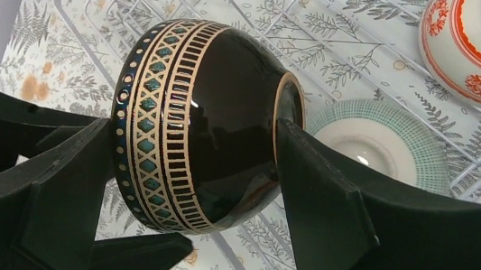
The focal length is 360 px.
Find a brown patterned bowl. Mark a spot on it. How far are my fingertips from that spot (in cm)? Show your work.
Where the fingertips would meet: pixel (194, 128), depth ≈ 14.9 cm
Brown patterned bowl: pixel (202, 92), depth ≈ 13.5 cm
Forward = object depth - fingertip depth = 13.5 - 14.9 = -1.4 cm
Right of the fingertips ≈ 0.3 cm
Down from the fingertips ≈ -1.5 cm
Total distance = √(forward² + right² + down²) = √((-1.4)² + 0.3² + (-1.5)²) = 2.1 cm
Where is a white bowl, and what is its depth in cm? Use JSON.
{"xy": [453, 23], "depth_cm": 22.7}
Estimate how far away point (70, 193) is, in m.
0.100
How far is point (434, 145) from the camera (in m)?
0.235
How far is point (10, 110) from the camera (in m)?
0.191
